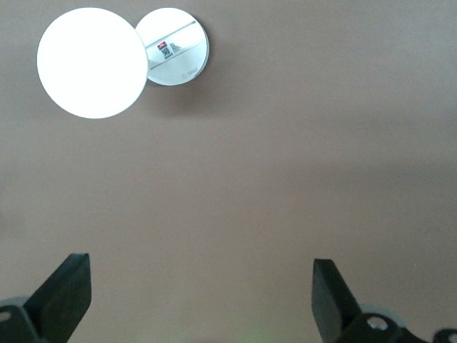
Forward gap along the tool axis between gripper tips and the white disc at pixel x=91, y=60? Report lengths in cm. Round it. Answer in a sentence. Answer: Counting only the direction the gripper points, the white disc at pixel x=91, y=60 is ahead of the jaw tips by 25 centimeters.
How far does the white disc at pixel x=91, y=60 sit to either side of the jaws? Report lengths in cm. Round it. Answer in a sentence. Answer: The lateral move that lines the hand up with the white disc at pixel x=91, y=60 is 13 centimeters to the left.
